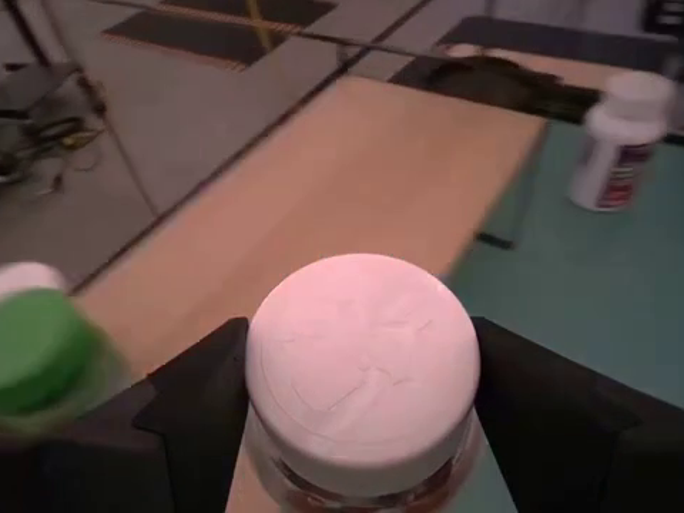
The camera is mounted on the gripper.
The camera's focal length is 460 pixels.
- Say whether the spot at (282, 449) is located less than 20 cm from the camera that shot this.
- Yes
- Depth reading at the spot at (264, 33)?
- Approx. 305.5 cm
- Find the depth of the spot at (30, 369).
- Approx. 15.9 cm
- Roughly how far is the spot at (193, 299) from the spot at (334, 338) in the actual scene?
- Approx. 21.2 cm
